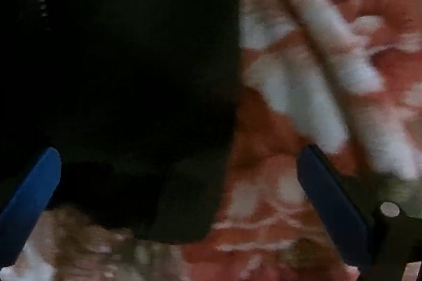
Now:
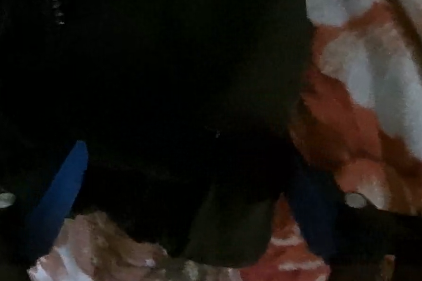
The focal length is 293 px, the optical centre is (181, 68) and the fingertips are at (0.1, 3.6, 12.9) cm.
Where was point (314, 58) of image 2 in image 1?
[238, 74]
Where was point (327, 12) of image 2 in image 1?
[252, 38]
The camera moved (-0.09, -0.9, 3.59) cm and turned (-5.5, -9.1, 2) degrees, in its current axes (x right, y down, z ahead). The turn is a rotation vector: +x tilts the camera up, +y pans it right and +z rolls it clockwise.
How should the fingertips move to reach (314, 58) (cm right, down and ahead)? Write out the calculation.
Match in image 1: (238, 74)
Lens distortion: too large to triangulate
Depth ≈ 11.6 cm
Right of the camera ≈ 5.7 cm
Down from the camera ≈ -0.4 cm
From the fingertips = (right, down, depth) - fingertips = (5.7, -0.4, 11.6) - (0.1, 3.6, 12.9) = (5.6, -4.0, -1.3) cm
Would the fingertips close on that exact spot? no
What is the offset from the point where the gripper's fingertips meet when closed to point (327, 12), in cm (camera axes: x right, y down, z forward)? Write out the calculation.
Match in image 1: (252, 38)
Lens distortion: too large to triangulate
Depth ≈ 11.3 cm
Right of the camera ≈ 6.3 cm
Down from the camera ≈ -2.4 cm
From the fingertips = (right, down, depth) - fingertips = (6.3, -2.4, 11.3) - (0.1, 3.6, 12.9) = (6.2, -6.0, -1.6) cm
Would the fingertips close on that exact spot? no
